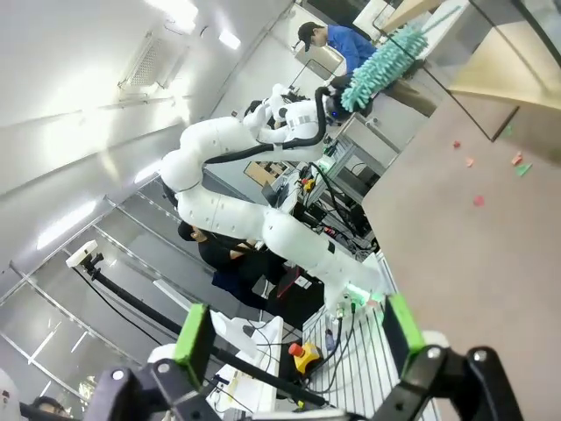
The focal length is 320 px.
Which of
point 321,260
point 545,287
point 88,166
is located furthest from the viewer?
point 88,166

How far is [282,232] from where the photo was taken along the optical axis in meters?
0.81

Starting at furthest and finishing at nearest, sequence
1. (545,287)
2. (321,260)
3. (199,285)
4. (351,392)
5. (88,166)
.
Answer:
(199,285) > (88,166) > (321,260) > (351,392) > (545,287)

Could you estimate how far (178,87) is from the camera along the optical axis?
359.5 cm

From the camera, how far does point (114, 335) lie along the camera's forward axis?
9.404 feet

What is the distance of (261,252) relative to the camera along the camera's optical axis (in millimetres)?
2628

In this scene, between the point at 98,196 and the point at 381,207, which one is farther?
the point at 98,196

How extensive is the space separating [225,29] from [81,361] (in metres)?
4.24

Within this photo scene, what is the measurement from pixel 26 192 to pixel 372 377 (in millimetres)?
2739

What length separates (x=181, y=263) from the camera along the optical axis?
163.13 inches

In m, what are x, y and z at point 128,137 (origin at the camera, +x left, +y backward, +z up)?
(1.711, -3.186, 0.901)

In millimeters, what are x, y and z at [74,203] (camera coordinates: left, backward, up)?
(2256, -2949, 158)

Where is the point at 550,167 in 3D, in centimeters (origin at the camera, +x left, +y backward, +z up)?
(-44.7, -38.0, 8.2)

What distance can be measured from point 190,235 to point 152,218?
2054 mm

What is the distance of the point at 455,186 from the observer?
2.041 feet

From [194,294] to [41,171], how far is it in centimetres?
251.0

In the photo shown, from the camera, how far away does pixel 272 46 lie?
17.503 ft

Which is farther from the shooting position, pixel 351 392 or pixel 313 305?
pixel 313 305

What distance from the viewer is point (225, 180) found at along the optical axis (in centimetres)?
496.6

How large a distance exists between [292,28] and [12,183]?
531.0 centimetres

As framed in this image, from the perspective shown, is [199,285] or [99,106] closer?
[99,106]

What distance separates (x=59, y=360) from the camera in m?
2.26

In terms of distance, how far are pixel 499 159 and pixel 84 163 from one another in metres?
3.29
